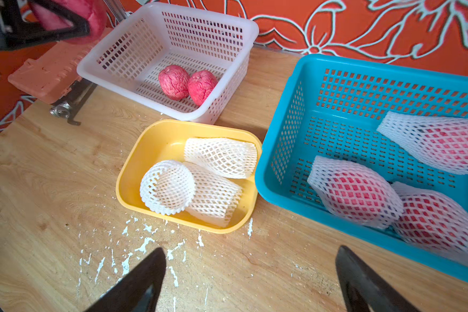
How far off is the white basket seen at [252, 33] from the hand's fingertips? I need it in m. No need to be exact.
About 0.40m from the white basket seen at [252, 33].
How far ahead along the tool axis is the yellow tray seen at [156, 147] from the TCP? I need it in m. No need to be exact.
That'd be 0.28m.
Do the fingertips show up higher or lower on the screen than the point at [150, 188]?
In the photo, the fingertips appear lower than the point at [150, 188].
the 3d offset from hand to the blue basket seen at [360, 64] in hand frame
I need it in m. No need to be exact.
The move is 0.18m to the right, 0.08m up and 0.27m forward.
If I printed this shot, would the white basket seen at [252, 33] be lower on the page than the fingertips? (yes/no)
No.
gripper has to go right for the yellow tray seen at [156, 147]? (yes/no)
no
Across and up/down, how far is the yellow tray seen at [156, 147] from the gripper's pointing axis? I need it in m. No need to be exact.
The alignment correction needed for the yellow tray seen at [156, 147] in gripper coordinates is 0.20m to the left and 0.07m down.
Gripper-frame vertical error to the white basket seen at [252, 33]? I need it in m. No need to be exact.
The gripper's vertical error to the white basket seen at [252, 33], expressed in its own frame, is 0.13m up.
